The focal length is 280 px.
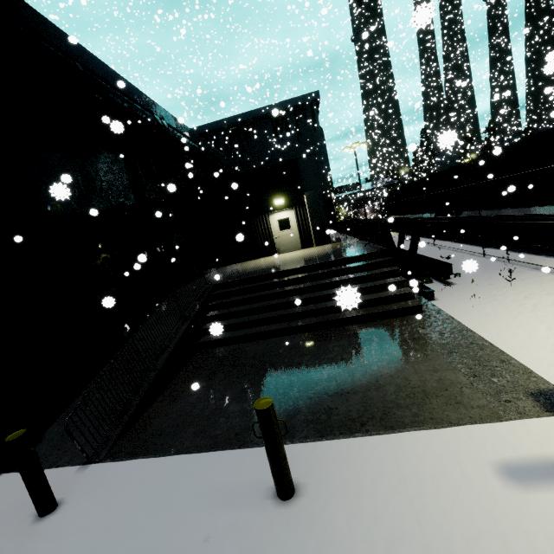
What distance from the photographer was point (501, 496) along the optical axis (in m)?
2.66

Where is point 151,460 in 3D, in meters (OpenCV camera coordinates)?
(-1.89, 2.76, 4.16)

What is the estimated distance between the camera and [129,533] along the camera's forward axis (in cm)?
312

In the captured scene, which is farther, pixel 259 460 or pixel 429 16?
pixel 259 460

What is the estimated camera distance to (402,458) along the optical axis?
329 centimetres

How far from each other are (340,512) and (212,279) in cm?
1029

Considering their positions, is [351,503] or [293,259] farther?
[293,259]

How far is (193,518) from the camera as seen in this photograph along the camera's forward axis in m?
3.13

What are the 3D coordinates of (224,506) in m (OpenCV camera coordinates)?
(-0.60, 2.64, 3.18)

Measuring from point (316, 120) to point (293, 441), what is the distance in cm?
3193

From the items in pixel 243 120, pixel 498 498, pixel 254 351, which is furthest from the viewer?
pixel 243 120

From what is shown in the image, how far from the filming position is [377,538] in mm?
2537

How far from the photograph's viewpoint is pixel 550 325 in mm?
5645

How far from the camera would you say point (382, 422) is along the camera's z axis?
3.98 m

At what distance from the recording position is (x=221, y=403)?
17.6ft

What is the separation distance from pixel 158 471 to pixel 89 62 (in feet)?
42.8

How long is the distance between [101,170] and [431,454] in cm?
1316

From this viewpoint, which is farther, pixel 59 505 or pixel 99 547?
pixel 59 505

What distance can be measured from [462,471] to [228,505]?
2.62 metres

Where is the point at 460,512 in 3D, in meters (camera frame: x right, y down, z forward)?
(1.73, 2.22, 2.60)

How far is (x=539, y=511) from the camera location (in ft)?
8.13

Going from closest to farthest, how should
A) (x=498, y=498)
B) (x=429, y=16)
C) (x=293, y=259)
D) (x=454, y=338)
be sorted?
(x=429, y=16) < (x=498, y=498) < (x=454, y=338) < (x=293, y=259)

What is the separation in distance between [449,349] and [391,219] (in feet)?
10.2
